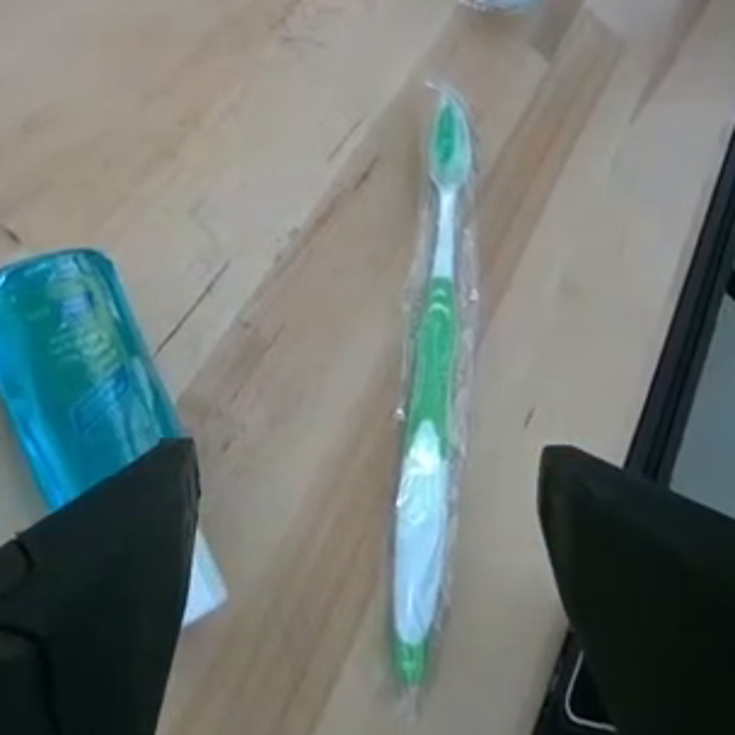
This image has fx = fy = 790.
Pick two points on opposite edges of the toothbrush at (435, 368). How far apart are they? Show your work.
Actual span: about 18.5 cm
Opposite edges: (408, 690), (459, 100)
Span in the image = sqrt((459 - 408)^2 + (690 - 100)^2) = 592 px
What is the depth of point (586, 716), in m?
0.21
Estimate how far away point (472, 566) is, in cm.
23.0
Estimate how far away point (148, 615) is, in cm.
8.4
